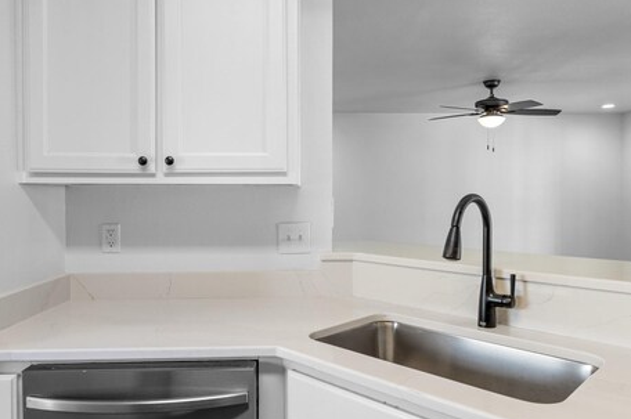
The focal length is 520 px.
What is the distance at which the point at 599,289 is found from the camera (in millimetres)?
1315

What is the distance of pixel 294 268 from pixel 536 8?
255cm

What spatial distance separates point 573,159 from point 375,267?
647cm

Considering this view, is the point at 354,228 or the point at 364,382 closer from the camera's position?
the point at 364,382

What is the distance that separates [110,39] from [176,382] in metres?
1.06

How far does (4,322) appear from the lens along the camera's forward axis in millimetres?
1490

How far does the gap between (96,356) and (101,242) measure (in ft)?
2.53

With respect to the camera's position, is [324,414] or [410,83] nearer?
[324,414]

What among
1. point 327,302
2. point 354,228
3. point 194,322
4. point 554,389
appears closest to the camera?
point 554,389

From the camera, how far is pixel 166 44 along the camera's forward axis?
5.39 ft

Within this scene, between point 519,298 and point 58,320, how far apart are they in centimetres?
138

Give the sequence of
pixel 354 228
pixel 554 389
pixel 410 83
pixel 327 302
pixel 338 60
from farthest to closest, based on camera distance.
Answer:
pixel 354 228 → pixel 410 83 → pixel 338 60 → pixel 327 302 → pixel 554 389

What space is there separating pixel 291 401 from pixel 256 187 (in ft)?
3.04

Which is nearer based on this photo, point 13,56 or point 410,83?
point 13,56

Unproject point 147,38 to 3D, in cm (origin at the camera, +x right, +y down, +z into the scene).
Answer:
(-52, -53, 163)

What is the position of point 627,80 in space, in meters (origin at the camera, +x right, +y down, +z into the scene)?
(3.28, -1.35, 5.36)

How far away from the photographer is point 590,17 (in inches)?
137

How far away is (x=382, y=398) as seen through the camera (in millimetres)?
1022

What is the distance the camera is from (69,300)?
1.91 m

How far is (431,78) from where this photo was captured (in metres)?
5.21

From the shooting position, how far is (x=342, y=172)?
274 inches

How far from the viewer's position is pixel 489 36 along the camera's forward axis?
3923 mm

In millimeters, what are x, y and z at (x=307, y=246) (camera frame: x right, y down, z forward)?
(-28, 145, 1987)
